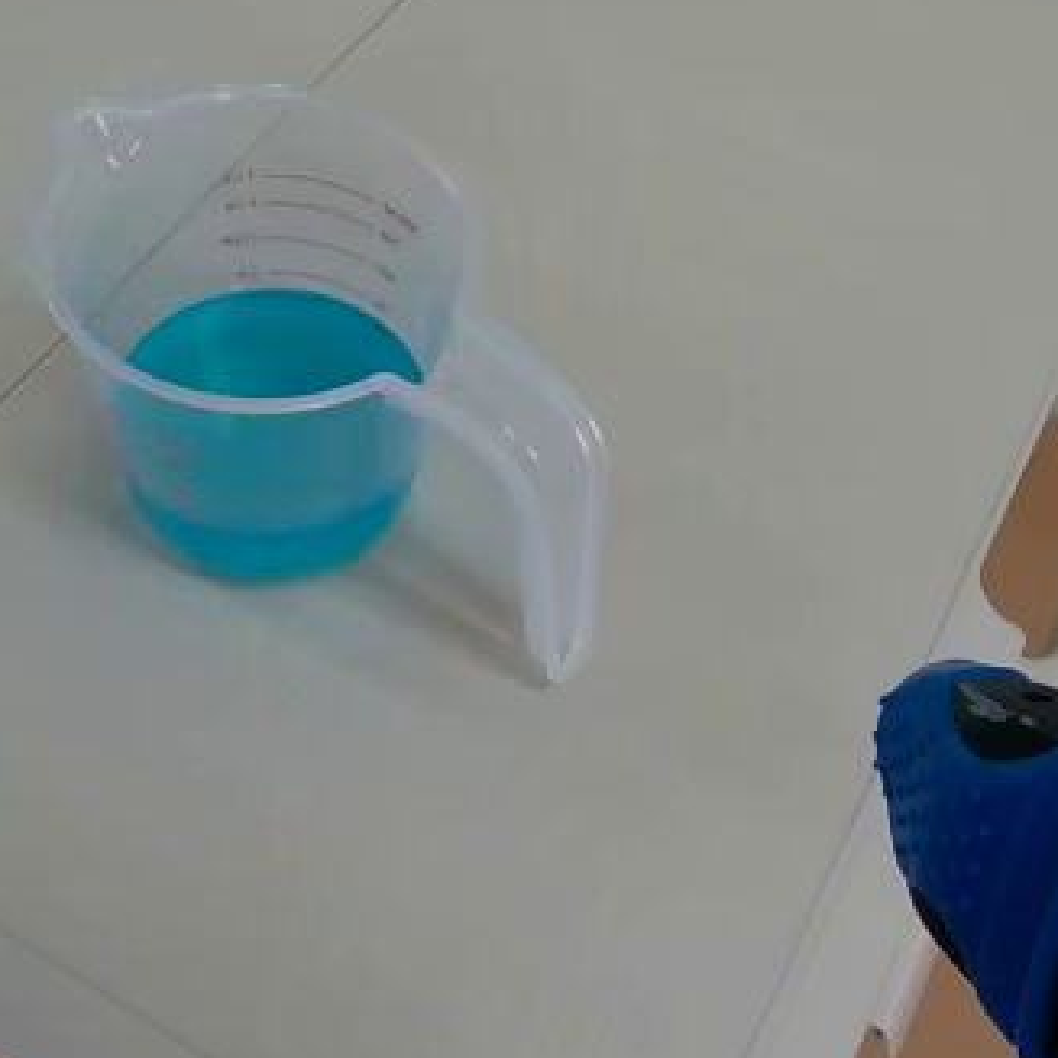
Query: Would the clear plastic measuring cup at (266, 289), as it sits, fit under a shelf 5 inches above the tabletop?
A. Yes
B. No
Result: A. Yes
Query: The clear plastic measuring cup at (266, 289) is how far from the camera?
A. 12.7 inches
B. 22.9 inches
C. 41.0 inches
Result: A. 12.7 inches
